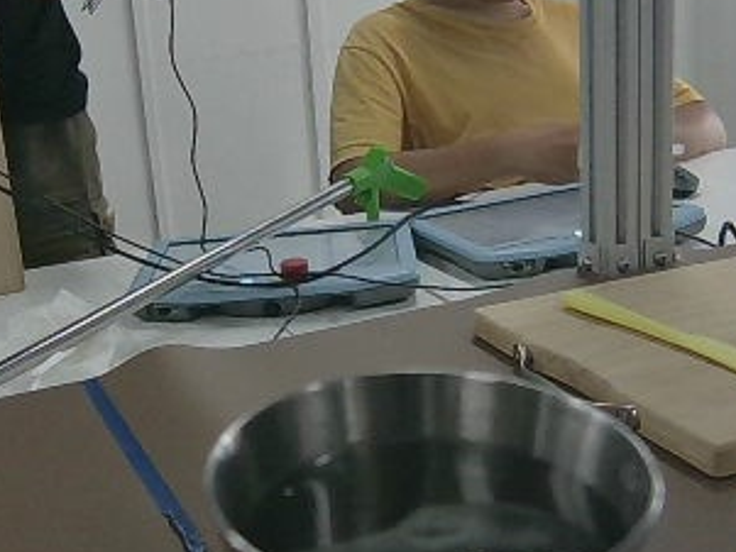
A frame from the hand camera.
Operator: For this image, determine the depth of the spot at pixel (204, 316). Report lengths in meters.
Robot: 1.124 m.
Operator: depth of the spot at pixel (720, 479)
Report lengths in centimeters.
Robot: 52.9 cm.
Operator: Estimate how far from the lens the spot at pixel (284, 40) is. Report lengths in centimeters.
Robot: 269.6 cm.
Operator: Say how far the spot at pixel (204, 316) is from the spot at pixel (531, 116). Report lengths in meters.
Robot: 0.776 m.
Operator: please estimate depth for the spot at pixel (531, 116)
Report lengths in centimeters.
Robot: 172.0 cm.
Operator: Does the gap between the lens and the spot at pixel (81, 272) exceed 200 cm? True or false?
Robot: False.
